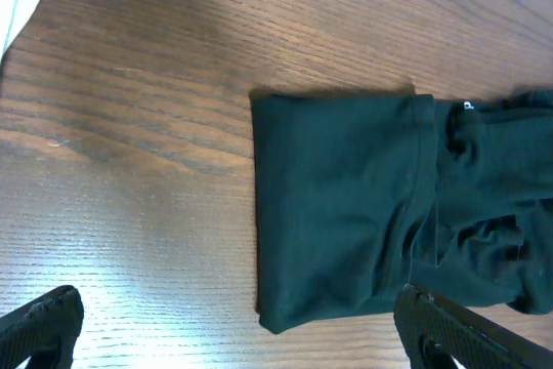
**Question:** How far do I need to slide sideways to line up with the dark cloth at x=412, y=182? A rough figure will do.
**Answer:** right 6 in

**Question:** How deep is the dark cloth at x=412, y=182 relative to the fingertips, in the gripper's pointing direction? A rough figure will do.
**Answer:** around 8 in

